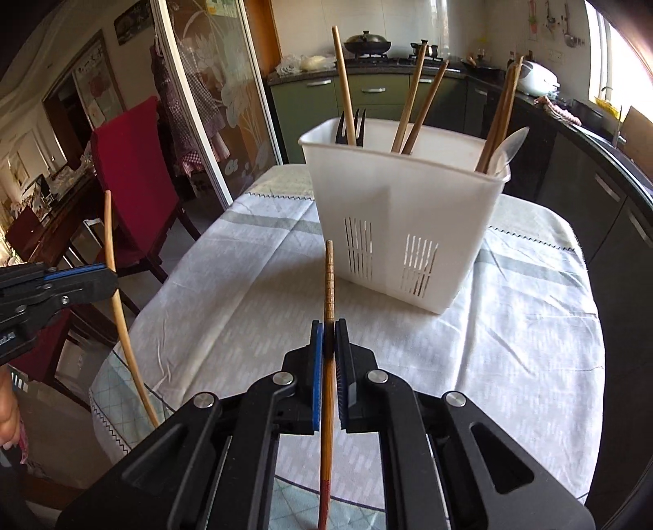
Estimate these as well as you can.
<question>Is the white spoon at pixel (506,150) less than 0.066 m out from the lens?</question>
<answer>No</answer>
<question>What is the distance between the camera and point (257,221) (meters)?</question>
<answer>That's 0.365 m.</answer>
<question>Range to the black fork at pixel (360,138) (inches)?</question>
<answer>It's 7.2 in away.</answer>
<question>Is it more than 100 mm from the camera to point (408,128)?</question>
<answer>Yes</answer>
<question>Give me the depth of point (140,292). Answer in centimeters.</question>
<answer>Around 130.4 cm.</answer>
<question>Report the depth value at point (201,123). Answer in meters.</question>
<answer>Point (201,123) sits about 0.658 m away.</answer>
